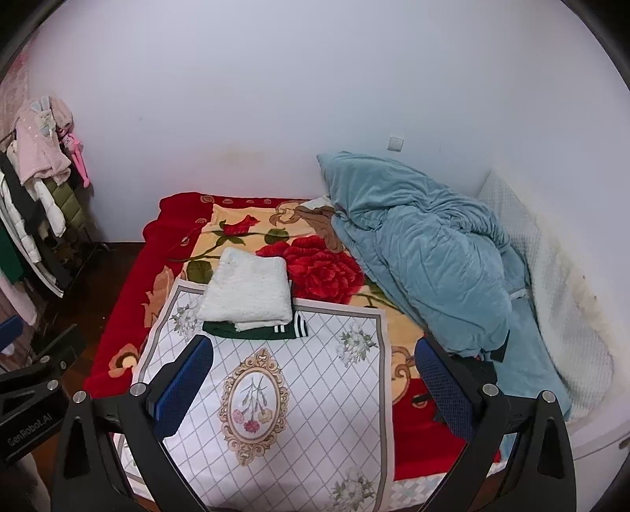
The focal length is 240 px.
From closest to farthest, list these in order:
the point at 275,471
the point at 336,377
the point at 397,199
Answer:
the point at 275,471 → the point at 336,377 → the point at 397,199

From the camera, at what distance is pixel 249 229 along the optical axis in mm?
1239

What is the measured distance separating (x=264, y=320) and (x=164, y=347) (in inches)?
16.39

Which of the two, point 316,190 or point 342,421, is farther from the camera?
point 316,190

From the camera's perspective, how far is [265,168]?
1238mm

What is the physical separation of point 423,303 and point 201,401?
901 mm

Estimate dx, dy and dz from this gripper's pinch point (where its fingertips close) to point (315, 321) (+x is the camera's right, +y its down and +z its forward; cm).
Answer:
(-3.0, 19.8, 80.8)

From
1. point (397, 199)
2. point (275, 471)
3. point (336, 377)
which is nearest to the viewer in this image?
point (275, 471)

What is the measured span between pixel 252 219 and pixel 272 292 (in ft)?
1.801

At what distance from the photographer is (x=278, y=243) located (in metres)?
1.200

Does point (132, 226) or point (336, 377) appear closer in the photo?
point (336, 377)

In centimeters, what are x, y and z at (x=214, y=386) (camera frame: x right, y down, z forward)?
(-36.9, 42.7, 70.6)

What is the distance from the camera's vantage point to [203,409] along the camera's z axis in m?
0.644

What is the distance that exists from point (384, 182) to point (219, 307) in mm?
903

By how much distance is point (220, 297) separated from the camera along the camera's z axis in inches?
33.60

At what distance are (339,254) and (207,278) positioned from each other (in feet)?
2.050

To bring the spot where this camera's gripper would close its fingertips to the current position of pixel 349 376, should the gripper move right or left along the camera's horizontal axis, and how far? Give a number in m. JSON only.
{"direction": "right", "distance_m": 0.092}

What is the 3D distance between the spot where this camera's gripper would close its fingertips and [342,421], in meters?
0.754

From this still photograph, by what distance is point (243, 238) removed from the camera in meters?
1.195

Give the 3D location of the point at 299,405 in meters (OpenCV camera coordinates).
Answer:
(-0.075, 0.475, 0.718)

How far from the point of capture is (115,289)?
127.8 centimetres

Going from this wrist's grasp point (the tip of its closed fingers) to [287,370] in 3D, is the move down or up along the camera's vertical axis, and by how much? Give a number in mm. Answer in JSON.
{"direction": "down", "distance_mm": 341}

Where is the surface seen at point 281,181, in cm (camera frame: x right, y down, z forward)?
(-22.8, -43.7, 131.3)

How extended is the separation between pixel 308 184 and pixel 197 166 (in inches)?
25.26

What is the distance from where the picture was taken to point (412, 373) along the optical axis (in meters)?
0.830

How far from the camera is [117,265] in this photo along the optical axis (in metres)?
1.404
